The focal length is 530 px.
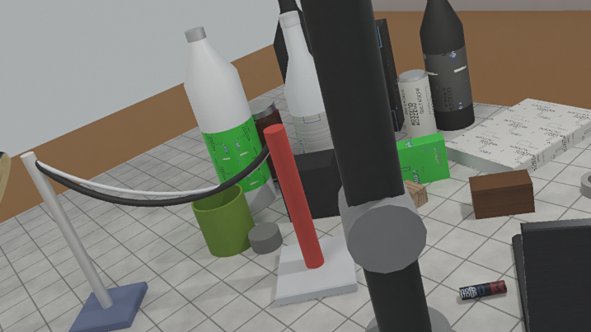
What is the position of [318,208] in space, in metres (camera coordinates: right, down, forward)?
(0.036, 0.066, 0.822)

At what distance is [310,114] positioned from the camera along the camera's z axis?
2.671 ft

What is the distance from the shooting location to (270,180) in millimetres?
918

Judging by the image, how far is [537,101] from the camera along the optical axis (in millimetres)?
935

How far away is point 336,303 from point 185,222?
387 millimetres

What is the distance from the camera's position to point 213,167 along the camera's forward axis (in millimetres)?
1127

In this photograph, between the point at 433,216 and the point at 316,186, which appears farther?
the point at 316,186

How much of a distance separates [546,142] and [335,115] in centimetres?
52.6

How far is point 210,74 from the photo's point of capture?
81.0cm

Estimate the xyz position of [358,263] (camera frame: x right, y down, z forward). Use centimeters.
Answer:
(5.3, 8.2, 44.7)

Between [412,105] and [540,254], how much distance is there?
59.0 cm

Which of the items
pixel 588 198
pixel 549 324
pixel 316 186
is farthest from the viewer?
pixel 316 186

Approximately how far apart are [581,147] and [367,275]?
1.690 feet

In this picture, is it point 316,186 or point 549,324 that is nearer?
point 549,324

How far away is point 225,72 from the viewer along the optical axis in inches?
32.25

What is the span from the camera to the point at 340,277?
665 millimetres

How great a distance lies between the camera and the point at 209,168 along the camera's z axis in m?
1.128
